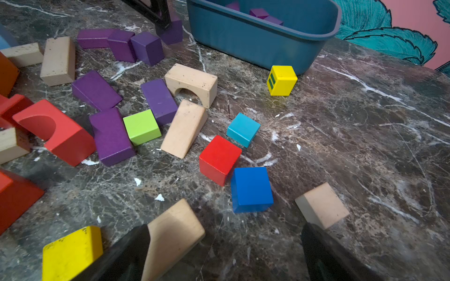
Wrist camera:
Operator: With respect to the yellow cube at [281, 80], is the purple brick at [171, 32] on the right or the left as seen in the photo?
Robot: Left
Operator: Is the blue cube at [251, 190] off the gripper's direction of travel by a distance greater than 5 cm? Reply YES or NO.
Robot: NO
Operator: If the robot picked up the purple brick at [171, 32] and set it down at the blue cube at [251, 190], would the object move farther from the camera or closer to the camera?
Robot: Closer
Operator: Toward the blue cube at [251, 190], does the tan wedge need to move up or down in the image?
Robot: Up
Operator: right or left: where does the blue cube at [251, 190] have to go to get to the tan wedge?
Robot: Left
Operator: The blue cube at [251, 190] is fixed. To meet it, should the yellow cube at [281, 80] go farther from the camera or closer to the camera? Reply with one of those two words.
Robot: Closer
